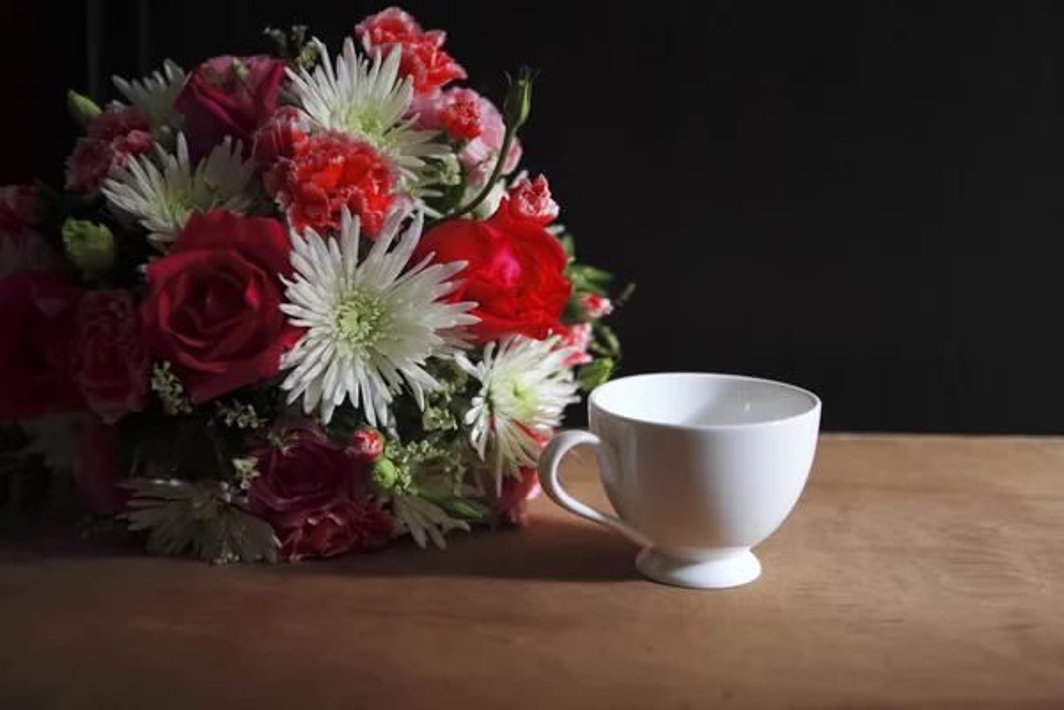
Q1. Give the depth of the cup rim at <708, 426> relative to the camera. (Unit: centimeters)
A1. 62.5 centimeters.

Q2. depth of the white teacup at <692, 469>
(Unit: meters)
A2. 0.629 meters.

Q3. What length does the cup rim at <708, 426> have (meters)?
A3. 0.092 meters.

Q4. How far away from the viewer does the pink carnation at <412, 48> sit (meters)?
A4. 0.697 meters.

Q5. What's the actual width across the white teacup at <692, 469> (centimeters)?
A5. 10.5 centimeters.

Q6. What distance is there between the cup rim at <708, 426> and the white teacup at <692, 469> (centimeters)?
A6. 1.7 centimeters.

